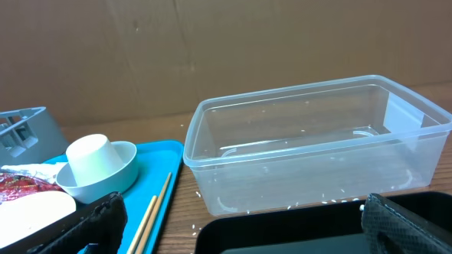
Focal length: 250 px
(1) Please report the left/right offset of the small bowl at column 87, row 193 from the gripper. (Unit: centimeters)
Solution: left by 22.2 cm
(2) Need the left-right offset of the white cup wrt the fingertips. (Unit: centimeters)
Solution: left by 21.8 cm
(3) Estimate depth: the small bowl. (Unit: centimeters)
Solution: roughly 35.1 cm
(4) How far forward along the approach axis does the white cup sit relative to the gripper's fingertips? (Unit: centimeters)
Solution: roughly 22.7 cm
